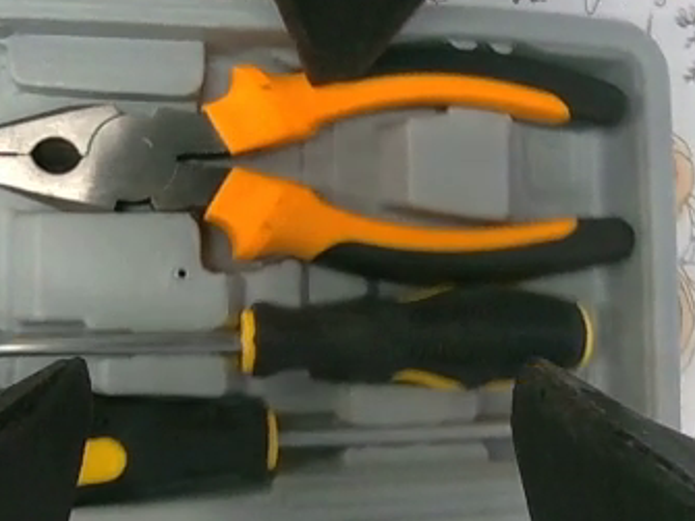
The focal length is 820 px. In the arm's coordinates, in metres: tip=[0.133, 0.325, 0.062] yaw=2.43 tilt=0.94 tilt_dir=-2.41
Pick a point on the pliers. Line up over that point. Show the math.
Pliers: pixel (84, 154)
Going straight down, the gripper lands at: (272, 367)
Error right in the image ≈ -0.043 m
Error up in the image ≈ 0.048 m
Image right, in the arm's axes = (cos(yaw), sin(yaw)) = (cos(2.43), sin(2.43)) = (-0.757, 0.653)
Image up, in the arm's axes = (-sin(yaw), cos(yaw)) = (-0.653, -0.757)
Move = error right × image right + error up × image up = -0.043 × (-0.757, 0.653) + 0.048 × (-0.653, -0.757) = (0.001, -0.064) m
New position = tip + move = (0.133, 0.325) + (0.001, -0.064) = (0.134, 0.261) m
Length of the move = √(0.001² + (-0.064)²) = 0.064 m
Lined up before moving (within 0.02 m)? 0.064 ≥ 0.02, so no
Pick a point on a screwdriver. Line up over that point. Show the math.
Screwdriver: pixel (445, 339)
Going straight down, the gripper lands at: (272, 367)
Error right in the image ≈ 0.040 m
Error up in the image ≈ 0.006 m
Image right, in the arm's axes = (cos(yaw), sin(yaw)) = (cos(2.43), sin(2.43)) = (-0.757, 0.653)
Image up, in the arm's axes = (-sin(yaw), cos(yaw)) = (-0.653, -0.757)
Move = error right × image right + error up × image up = 0.040 × (-0.757, 0.653) + 0.006 × (-0.653, -0.757) = (-0.034, 0.022) m
New position = tip + move = (0.133, 0.325) + (-0.034, 0.022) = (0.099, 0.347) m
Length of the move = √((-0.034)² + 0.022²) = 0.040 m
Lined up before moving (within 0.02 m)? 0.040 ≥ 0.02, so no
